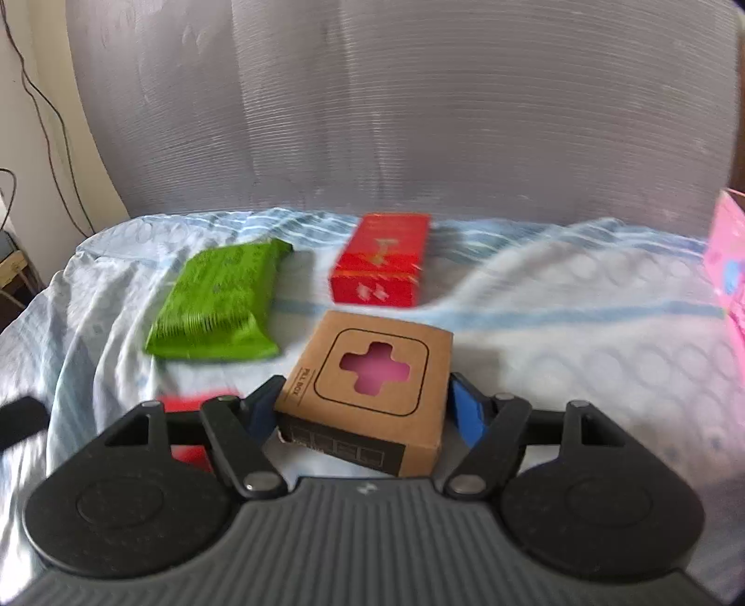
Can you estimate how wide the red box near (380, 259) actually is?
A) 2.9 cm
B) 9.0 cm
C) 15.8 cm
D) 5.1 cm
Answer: D
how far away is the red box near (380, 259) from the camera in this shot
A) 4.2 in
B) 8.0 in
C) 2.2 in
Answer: B
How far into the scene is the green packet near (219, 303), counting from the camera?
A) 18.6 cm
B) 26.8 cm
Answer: A
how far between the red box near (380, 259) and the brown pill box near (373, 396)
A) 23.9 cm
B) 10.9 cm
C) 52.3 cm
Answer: B
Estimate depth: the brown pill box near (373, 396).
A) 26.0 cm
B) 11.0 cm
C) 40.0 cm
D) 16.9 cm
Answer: B
